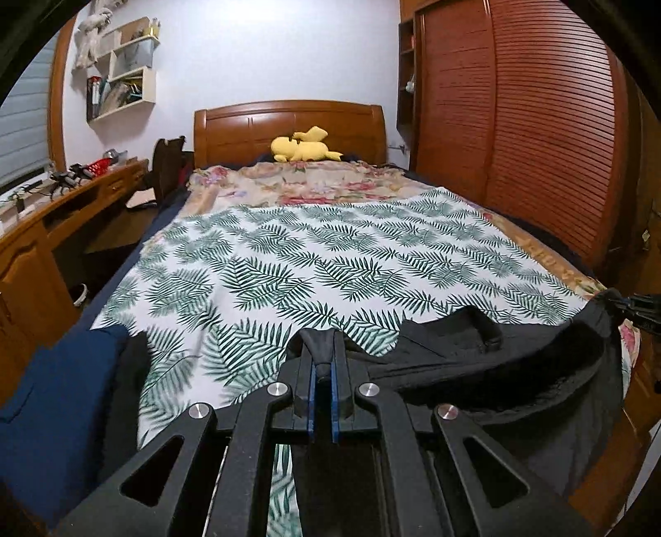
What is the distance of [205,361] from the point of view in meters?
0.28

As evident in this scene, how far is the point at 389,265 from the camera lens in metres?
0.49

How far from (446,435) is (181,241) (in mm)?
680

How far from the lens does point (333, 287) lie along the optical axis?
430 mm

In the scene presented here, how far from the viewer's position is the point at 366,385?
0.267 ft

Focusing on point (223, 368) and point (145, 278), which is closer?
point (223, 368)

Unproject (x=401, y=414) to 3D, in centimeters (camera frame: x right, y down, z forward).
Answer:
(2.3, 4.1, 6.6)

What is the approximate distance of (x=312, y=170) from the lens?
1.18 m

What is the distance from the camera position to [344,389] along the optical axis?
8.1cm

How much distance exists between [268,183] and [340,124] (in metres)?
0.71

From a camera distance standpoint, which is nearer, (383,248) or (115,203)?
(383,248)

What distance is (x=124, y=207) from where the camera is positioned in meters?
1.00

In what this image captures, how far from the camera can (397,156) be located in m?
1.63

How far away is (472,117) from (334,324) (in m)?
1.12

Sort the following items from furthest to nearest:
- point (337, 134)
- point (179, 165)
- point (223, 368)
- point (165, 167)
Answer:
point (337, 134) → point (179, 165) → point (165, 167) → point (223, 368)

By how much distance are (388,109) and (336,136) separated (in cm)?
47.7

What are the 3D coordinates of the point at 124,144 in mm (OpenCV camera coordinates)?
(-1284, -862, 1094)

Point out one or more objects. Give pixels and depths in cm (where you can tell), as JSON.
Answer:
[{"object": "floral blanket", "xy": [314, 181], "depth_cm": 113.6}, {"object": "slatted wardrobe", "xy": [516, 123], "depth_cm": 61.2}, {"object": "yellow plush toy", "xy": [303, 149], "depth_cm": 127.2}, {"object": "wooden desk", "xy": [62, 206]}, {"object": "leaf-print sheet", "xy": [331, 255], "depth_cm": 52.1}, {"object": "blue cloth", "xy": [45, 405]}]
